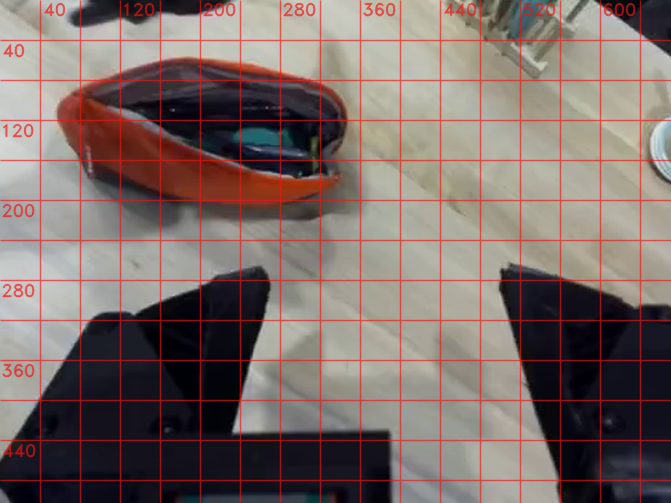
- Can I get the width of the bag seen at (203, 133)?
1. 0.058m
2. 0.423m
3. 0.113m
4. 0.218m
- 3
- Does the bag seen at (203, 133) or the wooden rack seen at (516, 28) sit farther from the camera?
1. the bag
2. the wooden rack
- 2
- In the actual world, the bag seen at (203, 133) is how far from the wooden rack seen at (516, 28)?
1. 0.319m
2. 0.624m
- 1
